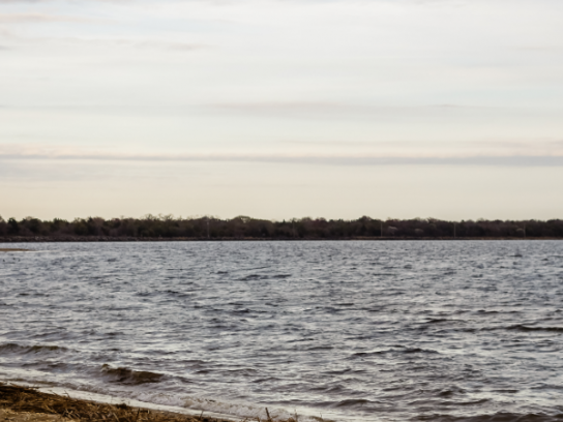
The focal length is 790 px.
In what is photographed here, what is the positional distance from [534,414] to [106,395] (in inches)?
292

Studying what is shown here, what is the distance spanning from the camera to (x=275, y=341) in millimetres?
21482

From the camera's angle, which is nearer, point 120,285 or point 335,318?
point 335,318

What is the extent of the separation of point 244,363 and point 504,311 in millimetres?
16202

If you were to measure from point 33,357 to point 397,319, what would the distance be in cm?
1335

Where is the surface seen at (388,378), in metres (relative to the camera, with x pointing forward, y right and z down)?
(15.84, 2.16, 3.38)

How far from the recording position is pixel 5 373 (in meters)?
16.7

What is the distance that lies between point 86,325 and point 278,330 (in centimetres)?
633

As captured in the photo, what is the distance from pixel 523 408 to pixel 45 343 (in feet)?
42.4

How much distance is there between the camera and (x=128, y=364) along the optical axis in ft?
57.7

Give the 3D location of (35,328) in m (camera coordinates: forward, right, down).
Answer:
(24.59, -7.60, 3.65)

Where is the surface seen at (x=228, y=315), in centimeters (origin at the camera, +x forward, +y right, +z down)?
(2865, -193, 382)

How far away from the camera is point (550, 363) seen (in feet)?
58.6

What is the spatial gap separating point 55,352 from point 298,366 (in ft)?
20.9

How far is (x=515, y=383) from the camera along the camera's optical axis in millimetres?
15268

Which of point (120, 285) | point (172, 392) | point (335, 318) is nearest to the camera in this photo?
point (172, 392)

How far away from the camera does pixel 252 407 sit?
13278 millimetres

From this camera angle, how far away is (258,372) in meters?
16.7

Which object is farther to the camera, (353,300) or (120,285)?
(120,285)

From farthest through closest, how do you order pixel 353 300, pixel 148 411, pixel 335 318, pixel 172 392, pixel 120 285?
1. pixel 120 285
2. pixel 353 300
3. pixel 335 318
4. pixel 172 392
5. pixel 148 411

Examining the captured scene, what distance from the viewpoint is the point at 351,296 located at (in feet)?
127

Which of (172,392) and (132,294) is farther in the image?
(132,294)

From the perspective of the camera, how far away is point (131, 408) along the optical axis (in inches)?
465
